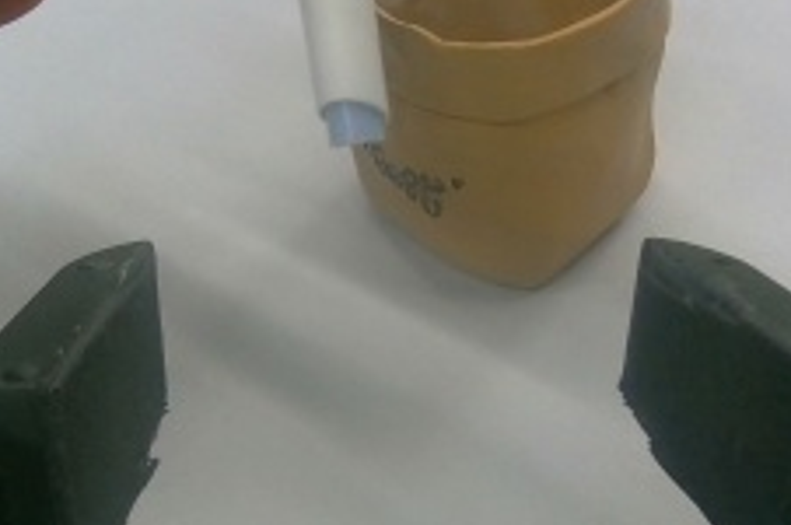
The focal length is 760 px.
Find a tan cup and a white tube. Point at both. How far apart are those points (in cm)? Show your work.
Tan cup: pixel (505, 173), depth ≈ 17.4 cm
White tube: pixel (341, 50), depth ≈ 13.1 cm
Gap in the image plane ≈ 4.0 cm
Depth gap = 17.4 - 13.1 = 4.3 cm
Total distance = sqrt(gap in the image plane^2 + depth gap^2) = sqrt(4.0^2 + 4.3^2) = 5.9 cm
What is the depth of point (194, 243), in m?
0.246
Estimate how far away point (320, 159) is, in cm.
26.0
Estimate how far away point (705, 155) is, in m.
0.225
